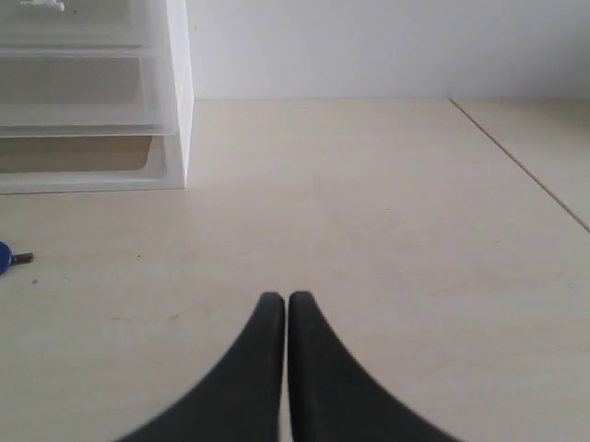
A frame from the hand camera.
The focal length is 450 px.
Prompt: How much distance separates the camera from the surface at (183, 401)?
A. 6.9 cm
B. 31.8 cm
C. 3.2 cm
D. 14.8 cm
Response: A

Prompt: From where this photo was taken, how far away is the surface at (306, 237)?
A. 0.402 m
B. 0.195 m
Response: A

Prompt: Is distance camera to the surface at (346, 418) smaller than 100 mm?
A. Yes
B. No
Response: A

